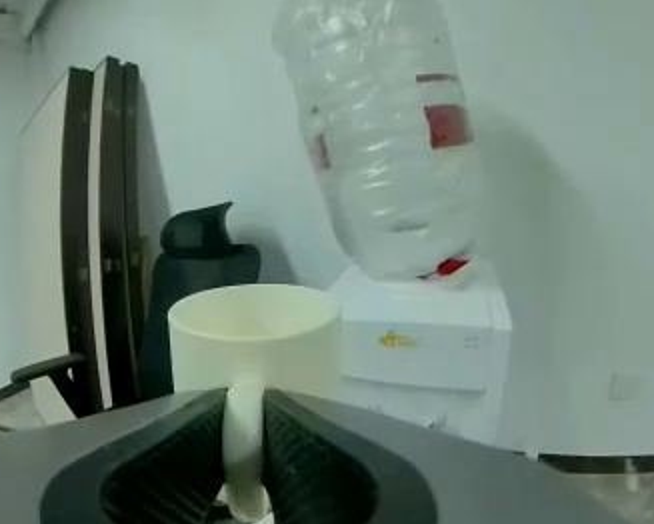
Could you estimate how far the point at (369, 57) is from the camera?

0.362m

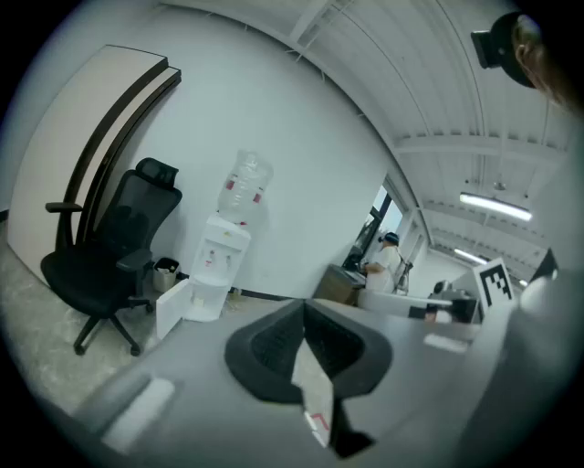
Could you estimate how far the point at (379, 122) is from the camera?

1.368m

